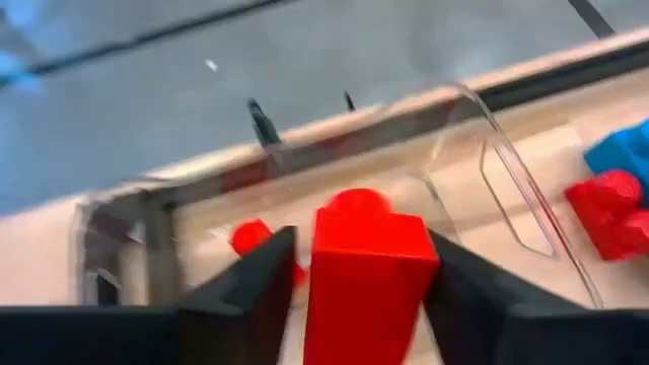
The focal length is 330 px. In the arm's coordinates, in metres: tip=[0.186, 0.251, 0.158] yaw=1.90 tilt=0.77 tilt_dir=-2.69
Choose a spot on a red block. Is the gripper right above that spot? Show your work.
Red block: pixel (366, 274)
Where the gripper would land: (357, 242)
Offset right in the picture ≈ 0.002 m
Offset up in the picture ≈ -0.015 m
Picture right, in the arm's axes = (cos(yaw), sin(yaw)) = (cos(1.90), sin(1.90)) = (-0.323, 0.946)
Picture up, in the arm's axes = (-sin(yaw), cos(yaw)) = (-0.946, -0.323)
Move = offset right · picture right + offset up · picture up = 0.002 · (-0.323, 0.946) + (-0.015) · (-0.946, -0.323) = (0.014, 0.007) m
Goal = tip + move = (0.186, 0.251) + (0.014, 0.007) = (0.200, 0.258) m
Distance to move = √(0.014² + 0.007²) = 0.016 m
Lined up (within 0.02 m)? 0.016 < 0.02, so yes
